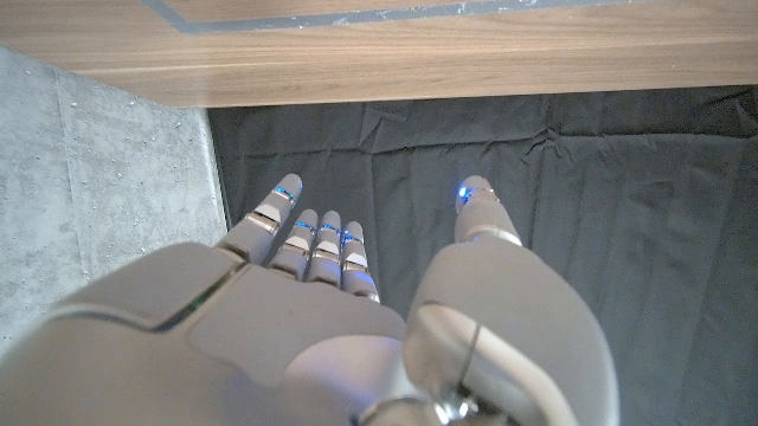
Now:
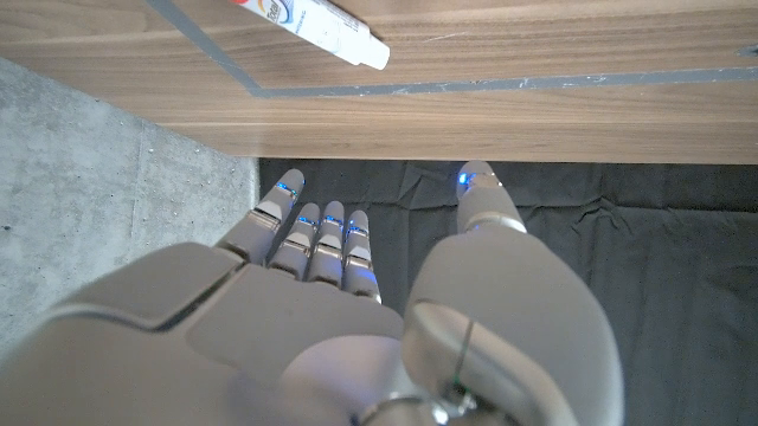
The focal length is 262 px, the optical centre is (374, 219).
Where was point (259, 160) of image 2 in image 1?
[207, 111]
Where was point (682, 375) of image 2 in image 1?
[604, 277]
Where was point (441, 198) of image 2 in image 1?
[402, 140]
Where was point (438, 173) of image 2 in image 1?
[398, 114]
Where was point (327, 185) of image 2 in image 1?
[285, 134]
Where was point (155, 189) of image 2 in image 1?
[90, 149]
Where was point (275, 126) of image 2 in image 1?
[214, 68]
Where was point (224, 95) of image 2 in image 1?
[146, 32]
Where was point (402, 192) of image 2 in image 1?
[362, 136]
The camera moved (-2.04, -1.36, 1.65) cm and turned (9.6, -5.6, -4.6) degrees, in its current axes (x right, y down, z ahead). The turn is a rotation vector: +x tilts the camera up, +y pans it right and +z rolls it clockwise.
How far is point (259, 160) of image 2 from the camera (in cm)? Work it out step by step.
In image 1: (207, 111)
Lens distortion: small, but non-square pixels can throw off triangulation
Estimated depth ≈ 65.2 cm
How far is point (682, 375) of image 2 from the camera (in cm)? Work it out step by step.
In image 1: (604, 277)
Lens distortion: small, but non-square pixels can throw off triangulation
Estimated depth ≈ 54.0 cm
